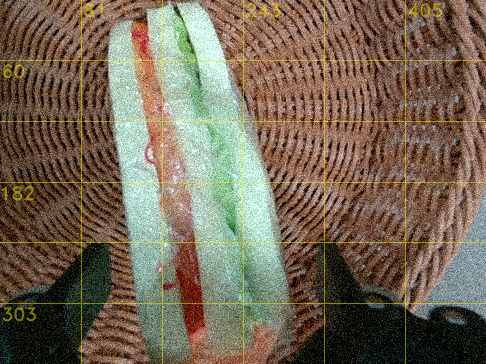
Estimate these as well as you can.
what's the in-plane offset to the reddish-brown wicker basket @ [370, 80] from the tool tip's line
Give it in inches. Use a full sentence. To face the reddish-brown wicker basket @ [370, 80] head-on, the hand should translate 3 inches right and 3 inches up.
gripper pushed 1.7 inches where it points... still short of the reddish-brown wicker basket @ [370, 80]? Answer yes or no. yes
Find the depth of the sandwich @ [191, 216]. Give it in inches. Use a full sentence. From where the picture was taken, the sandwich @ [191, 216] is about 5 inches away.
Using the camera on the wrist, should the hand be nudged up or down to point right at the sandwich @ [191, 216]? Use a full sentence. Pointing the TCP at the sandwich @ [191, 216] means moving it in the image up.
